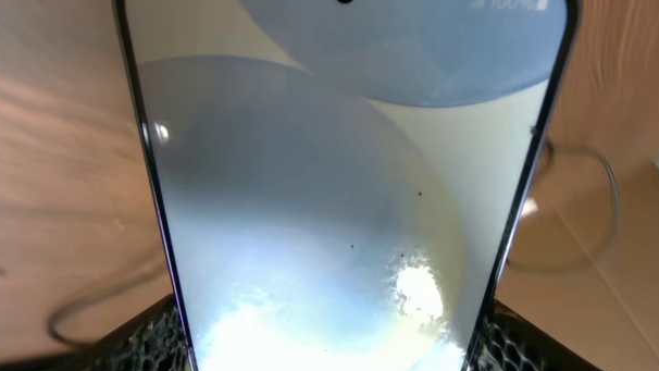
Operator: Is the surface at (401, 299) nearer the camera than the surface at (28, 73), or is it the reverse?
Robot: The surface at (401, 299).
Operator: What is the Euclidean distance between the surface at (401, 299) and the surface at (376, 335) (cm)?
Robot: 1.3 centimetres.
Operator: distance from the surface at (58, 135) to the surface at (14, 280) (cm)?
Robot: 14.8 centimetres.
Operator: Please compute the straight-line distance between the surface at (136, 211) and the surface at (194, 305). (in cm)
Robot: 15.0 centimetres.
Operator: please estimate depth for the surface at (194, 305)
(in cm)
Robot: 8.5 centimetres.
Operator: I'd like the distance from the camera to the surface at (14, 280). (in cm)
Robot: 22.8 centimetres.
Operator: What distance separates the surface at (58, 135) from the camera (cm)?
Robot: 14.3 centimetres.
